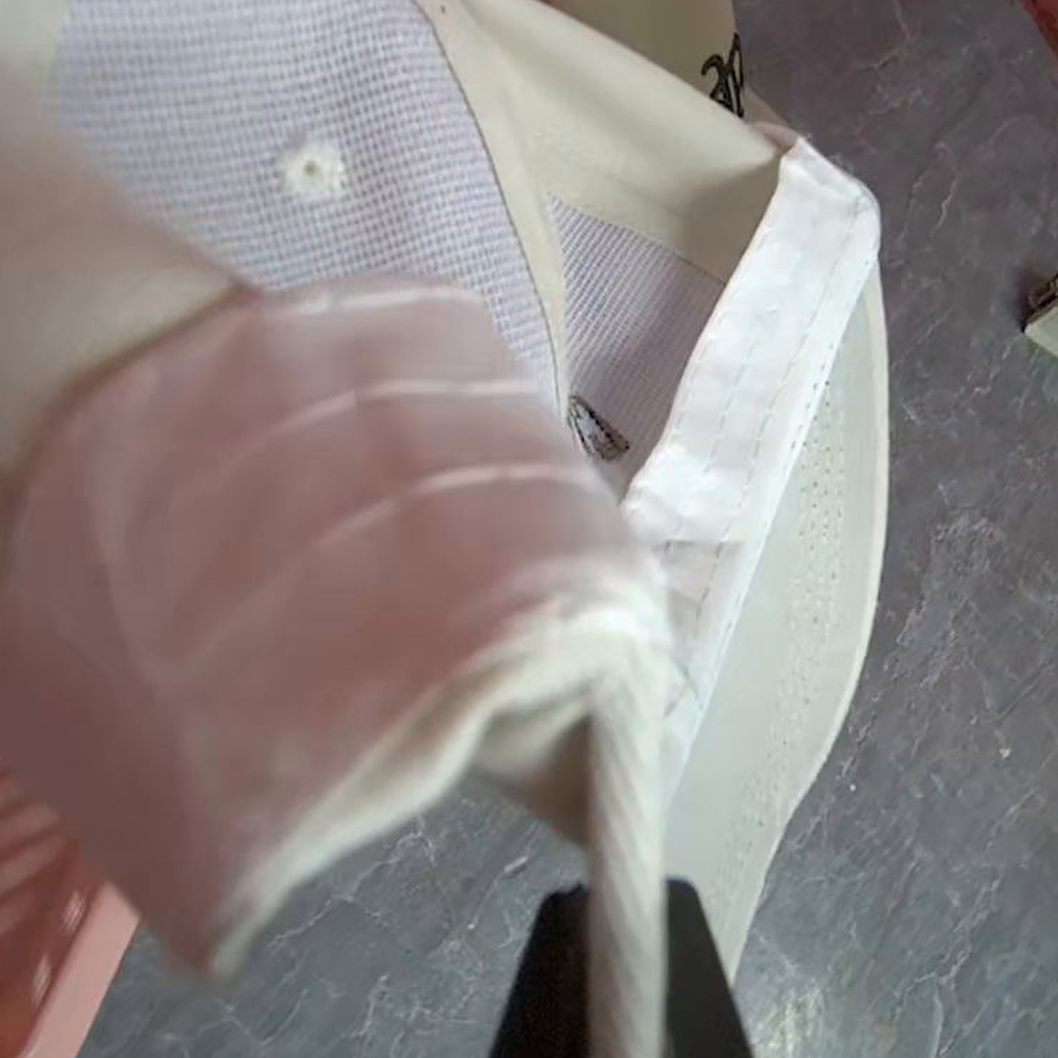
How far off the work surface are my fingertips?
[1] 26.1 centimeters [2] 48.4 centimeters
[1] 26.1 centimeters
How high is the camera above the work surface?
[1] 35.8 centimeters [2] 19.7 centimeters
[1] 35.8 centimeters
